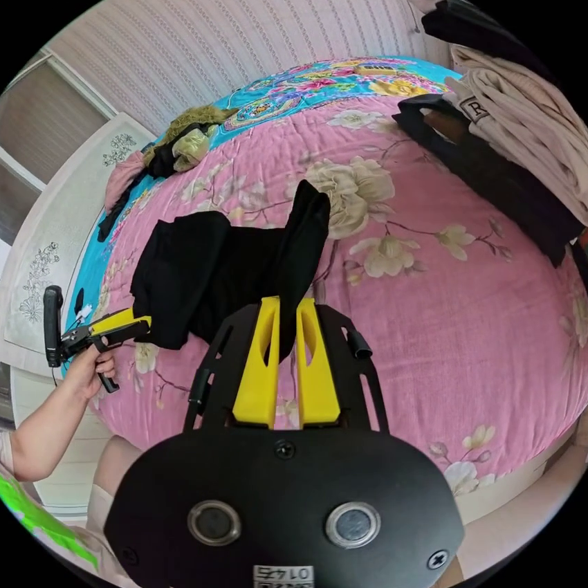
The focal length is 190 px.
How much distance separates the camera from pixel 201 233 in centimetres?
28.1

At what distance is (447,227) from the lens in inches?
7.21

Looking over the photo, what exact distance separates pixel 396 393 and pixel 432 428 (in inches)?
2.07

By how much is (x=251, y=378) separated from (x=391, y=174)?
309 mm

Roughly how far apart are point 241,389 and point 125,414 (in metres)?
0.400

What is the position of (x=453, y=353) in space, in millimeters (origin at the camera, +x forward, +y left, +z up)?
(143, -151, -54)

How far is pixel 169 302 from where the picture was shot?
0.269m

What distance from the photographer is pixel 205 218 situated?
28.2 cm

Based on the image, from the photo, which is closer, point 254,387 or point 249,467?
point 249,467

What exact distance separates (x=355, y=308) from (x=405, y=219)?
0.417 ft

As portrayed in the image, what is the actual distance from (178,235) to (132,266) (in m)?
0.200

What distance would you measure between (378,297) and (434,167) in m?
0.238

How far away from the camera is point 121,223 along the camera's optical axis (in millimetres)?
571

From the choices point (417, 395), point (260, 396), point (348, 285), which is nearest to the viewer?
point (260, 396)

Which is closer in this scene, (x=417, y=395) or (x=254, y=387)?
(x=254, y=387)

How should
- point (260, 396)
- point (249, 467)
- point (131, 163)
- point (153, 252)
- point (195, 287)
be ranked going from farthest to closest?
1. point (131, 163)
2. point (153, 252)
3. point (195, 287)
4. point (260, 396)
5. point (249, 467)

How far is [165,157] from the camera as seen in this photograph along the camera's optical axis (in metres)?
0.464

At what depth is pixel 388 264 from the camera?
0.637 ft

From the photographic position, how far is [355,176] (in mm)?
254

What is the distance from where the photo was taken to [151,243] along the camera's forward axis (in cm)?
33.3

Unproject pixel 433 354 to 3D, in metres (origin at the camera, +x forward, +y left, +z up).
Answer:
(0.150, -0.131, -0.055)

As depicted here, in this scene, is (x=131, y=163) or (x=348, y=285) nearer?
(x=348, y=285)

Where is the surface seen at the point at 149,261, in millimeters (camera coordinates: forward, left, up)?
(323, 292, 67)
